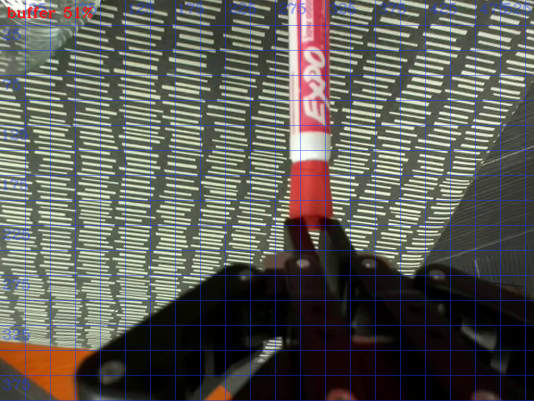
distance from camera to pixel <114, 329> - 43.7 cm
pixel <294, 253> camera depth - 13.8 cm
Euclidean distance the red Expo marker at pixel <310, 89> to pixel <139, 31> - 15.6 cm
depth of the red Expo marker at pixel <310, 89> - 18.0 cm
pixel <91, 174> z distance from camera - 33.0 cm
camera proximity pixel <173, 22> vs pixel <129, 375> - pixel <129, 375>
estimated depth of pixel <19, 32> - 26.1 cm
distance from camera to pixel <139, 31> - 27.3 cm
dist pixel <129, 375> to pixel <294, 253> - 7.0 cm
